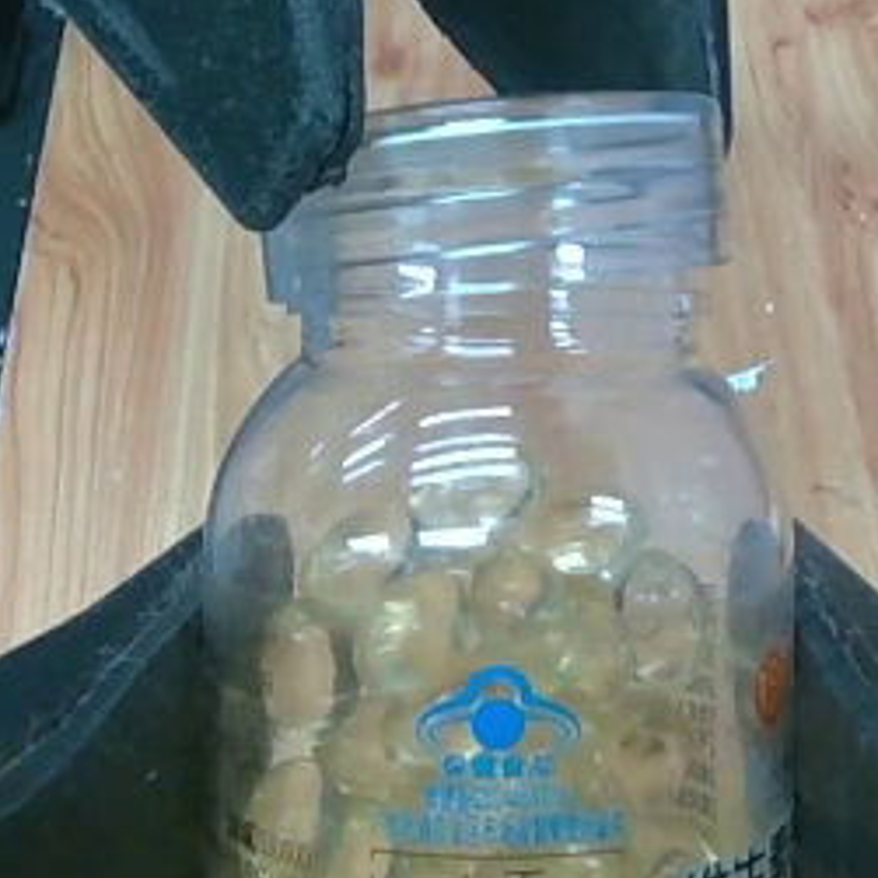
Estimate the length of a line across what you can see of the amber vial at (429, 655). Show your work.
True size ≈ 4.4 cm
Edge pixels: (215, 655), (788, 655)
Size in the image = 788 - 215 = 573 px
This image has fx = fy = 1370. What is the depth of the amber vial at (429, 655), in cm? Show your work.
Distance = focal length * true size / size in the image = 1370 * 4.4 / 573 = 10.5 cm
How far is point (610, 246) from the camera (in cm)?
9.9
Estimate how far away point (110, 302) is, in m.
0.422
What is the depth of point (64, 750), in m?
0.085
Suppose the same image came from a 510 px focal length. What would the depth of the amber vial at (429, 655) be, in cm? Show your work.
Distance = focal length * true size / size in the image = 510 * 4.4 / 573 = 3.9 cm
